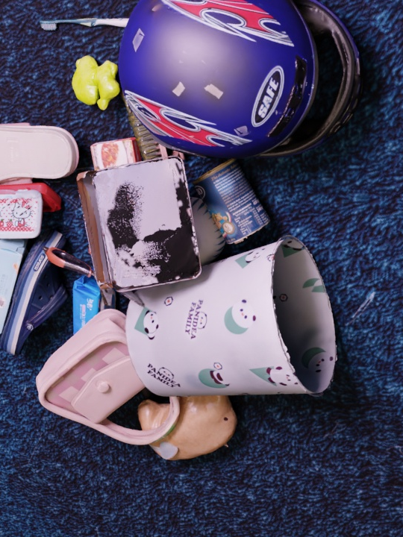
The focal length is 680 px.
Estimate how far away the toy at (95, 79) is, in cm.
106.6
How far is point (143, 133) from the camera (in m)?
1.016
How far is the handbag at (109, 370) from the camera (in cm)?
113.9
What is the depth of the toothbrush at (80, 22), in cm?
105.6
